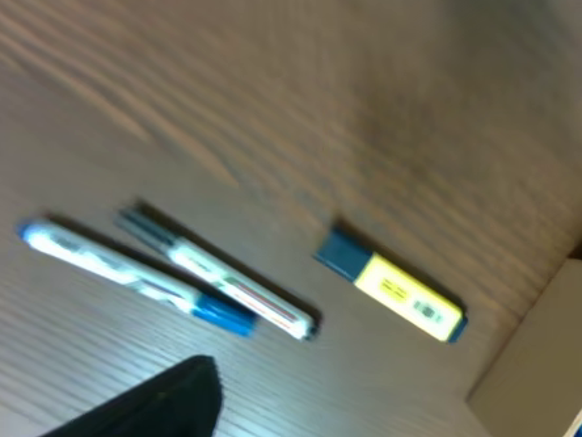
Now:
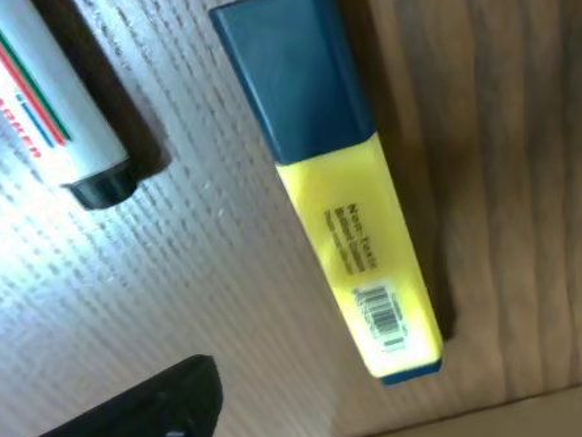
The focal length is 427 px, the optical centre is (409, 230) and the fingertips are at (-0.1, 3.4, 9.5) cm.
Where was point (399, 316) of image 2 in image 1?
[431, 307]
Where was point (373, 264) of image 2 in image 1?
[405, 292]
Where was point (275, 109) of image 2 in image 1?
[341, 265]
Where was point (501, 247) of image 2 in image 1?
[449, 258]
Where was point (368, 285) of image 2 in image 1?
[410, 300]
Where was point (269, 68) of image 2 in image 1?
[333, 256]
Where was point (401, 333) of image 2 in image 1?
[437, 313]
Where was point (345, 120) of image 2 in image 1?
[362, 254]
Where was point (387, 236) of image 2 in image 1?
[403, 281]
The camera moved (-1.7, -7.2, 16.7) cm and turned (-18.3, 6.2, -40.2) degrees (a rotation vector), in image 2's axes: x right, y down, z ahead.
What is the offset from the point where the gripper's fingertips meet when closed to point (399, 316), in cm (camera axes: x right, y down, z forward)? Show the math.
In image 1: (431, 307)
Lens distortion: small
With the camera's turn undone = (431, 307) rotated by (18.3, -6.2, 40.2) degrees = (380, 161)
Shift in y = 161 - 316 = -155 px
Pixels from centre = 161 - 230 = -69 px
Depth = (focal length * move down - pixels from centre * move ahead) / shift = (427 * (-7.2) - (-69) * 16.7) / (-155) = (-3074.4 - (-1152.3)) / (-155) = -1922.1 / (-155) = 12.4 cm
Right of the camera = (x - centre x) * depth / focal length = (399 - 409) * 12.4 / 427 = -0.3 cm
Down from the camera = (y - centre y) * depth / focal length = (316 - 230) * 12.4 / 427 = 2.5 cm
From the fingertips = (right, down, depth) - fingertips = (-0.3, 2.5, 12.4) - (-0.1, 3.4, 9.5) = (-0.2, -0.9, 2.9) cm
Between the fingers? no
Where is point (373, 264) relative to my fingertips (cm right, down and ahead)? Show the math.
In image 1: (405, 292)
Lens distortion: small
With the camera's turn undone = (405, 292) rotated by (18.3, -6.2, 40.2) degrees = (369, 132)
Shift in y = 132 - 264 = -132 px
Pixels from centre = 132 - 230 = -98 px
Depth = (focal length * move down - pixels from centre * move ahead) / shift = (427 * (-7.2) - (-98) * 16.7) / (-132) = (-3074.4 - (-1636.6)) / (-132) = -1437.8 / (-132) = 10.9 cm
Right of the camera = (x - centre x) * depth / focal length = (373 - 409) * 10.9 / 427 = -0.9 cm
Down from the camera = (y - centre y) * depth / focal length = (264 - 230) * 10.9 / 427 = 0.9 cm
From the fingertips = (right, down, depth) - fingertips = (-0.9, 0.9, 10.9) - (-0.1, 3.4, 9.5) = (-0.8, -2.5, 1.4) cm
Between the fingers? no
